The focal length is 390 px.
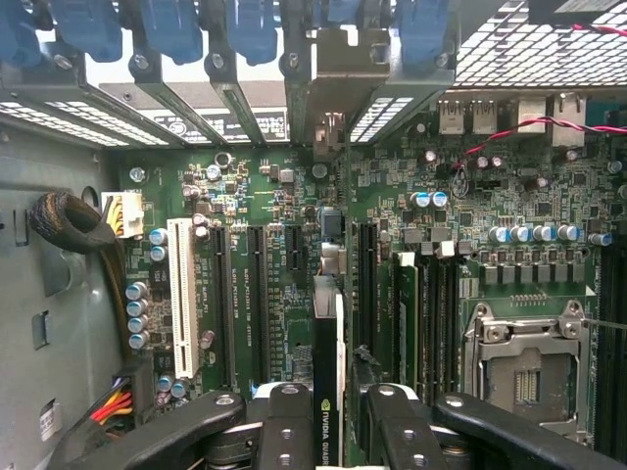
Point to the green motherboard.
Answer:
(274, 293)

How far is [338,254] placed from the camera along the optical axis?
0.156 metres

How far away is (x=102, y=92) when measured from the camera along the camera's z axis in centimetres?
11.1

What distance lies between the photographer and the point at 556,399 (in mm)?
228

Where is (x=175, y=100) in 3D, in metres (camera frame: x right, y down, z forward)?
(-0.044, -0.044, 0.122)

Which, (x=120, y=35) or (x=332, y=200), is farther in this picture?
(x=332, y=200)

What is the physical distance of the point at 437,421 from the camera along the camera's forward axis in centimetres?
9.7

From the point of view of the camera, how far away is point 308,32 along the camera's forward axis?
100mm

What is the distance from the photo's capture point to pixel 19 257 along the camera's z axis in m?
0.146

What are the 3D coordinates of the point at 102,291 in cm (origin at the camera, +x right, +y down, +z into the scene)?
(-11.2, 2.8, 20.4)

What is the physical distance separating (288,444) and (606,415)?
244 millimetres

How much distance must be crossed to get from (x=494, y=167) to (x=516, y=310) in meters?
0.084

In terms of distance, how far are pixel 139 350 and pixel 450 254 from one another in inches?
7.01

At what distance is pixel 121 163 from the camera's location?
0.209 meters

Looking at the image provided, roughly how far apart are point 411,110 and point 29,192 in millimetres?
151

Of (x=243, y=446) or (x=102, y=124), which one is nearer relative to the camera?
(x=243, y=446)

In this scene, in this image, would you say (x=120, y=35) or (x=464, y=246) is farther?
(x=464, y=246)

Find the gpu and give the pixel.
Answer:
(331,392)

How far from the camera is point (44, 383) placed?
157 millimetres
